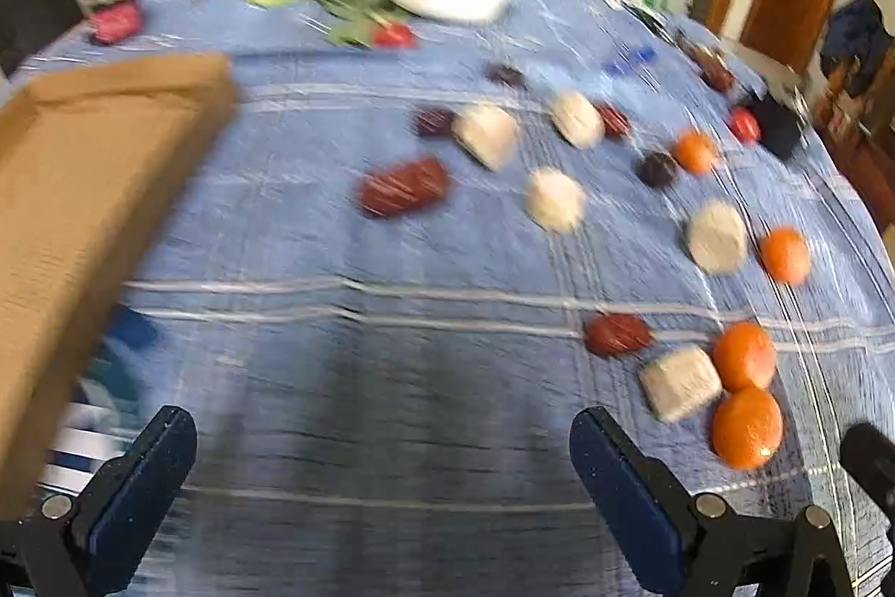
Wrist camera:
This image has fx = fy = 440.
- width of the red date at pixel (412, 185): 2 cm
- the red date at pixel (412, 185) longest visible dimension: 4 cm
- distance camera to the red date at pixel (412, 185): 20 cm
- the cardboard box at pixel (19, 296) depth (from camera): 17 cm
